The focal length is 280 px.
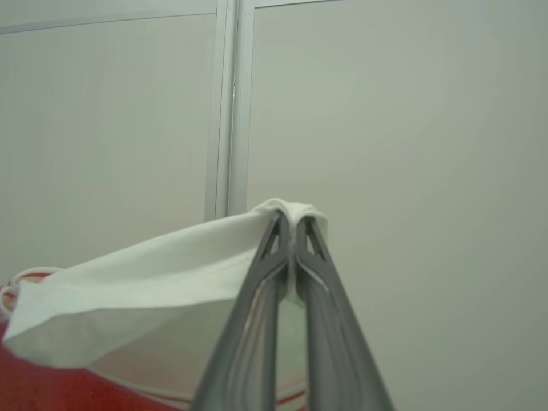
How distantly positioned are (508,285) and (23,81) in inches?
38.32

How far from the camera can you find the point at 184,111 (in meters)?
0.526

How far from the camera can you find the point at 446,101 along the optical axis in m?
0.444

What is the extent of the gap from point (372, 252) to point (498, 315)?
20.9 cm

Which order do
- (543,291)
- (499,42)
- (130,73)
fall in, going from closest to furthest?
(543,291) → (499,42) → (130,73)

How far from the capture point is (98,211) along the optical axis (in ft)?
1.733

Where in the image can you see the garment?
[160,273]

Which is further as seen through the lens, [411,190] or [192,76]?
[192,76]

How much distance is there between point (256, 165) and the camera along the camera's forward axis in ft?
1.629

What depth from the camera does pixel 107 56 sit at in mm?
563

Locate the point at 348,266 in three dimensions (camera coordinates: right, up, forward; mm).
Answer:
(120, -98, 441)

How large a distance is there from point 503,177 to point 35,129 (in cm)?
86.7

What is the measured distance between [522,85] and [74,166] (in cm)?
81.4

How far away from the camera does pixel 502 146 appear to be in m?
0.421

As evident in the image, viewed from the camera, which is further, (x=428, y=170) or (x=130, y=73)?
(x=130, y=73)

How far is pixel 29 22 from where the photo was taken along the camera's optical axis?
595 millimetres

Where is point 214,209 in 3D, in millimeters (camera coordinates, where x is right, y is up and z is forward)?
(-103, -6, 496)

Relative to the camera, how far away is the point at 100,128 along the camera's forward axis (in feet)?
1.818
